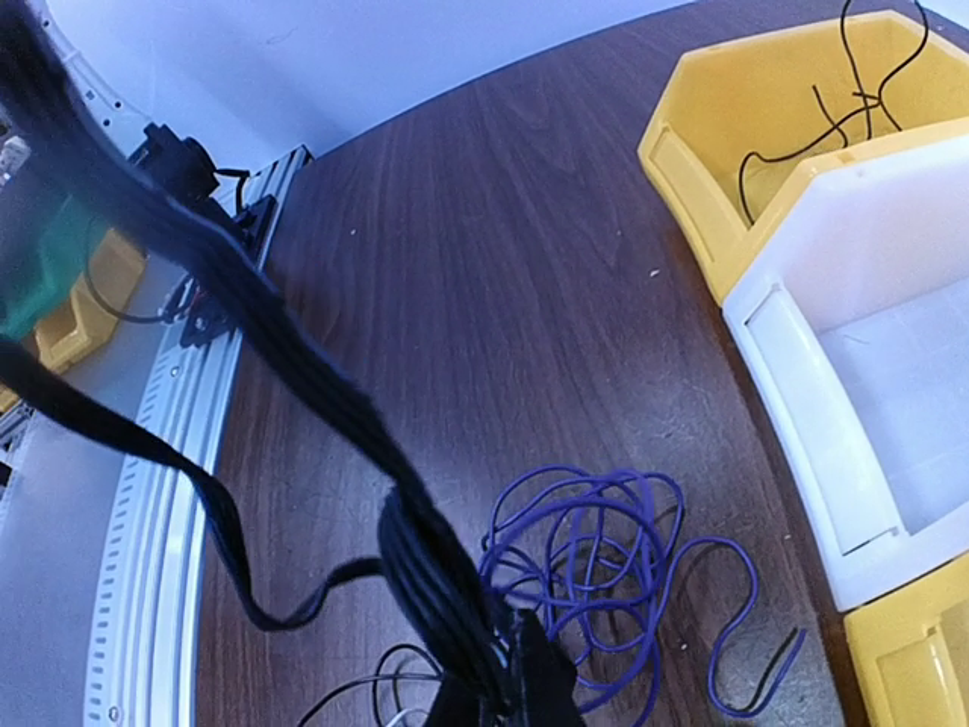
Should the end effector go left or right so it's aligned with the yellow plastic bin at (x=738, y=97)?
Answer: right
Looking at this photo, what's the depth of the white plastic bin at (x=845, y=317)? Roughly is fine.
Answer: about 18 centimetres
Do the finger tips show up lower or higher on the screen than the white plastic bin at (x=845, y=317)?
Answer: lower
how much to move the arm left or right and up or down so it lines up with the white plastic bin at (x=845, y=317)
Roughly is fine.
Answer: 15 centimetres to the right, 3 centimetres up
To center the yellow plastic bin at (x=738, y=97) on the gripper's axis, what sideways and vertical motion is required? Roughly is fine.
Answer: 13 centimetres to the right, 12 centimetres up
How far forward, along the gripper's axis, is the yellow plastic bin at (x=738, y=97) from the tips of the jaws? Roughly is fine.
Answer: about 20 centimetres
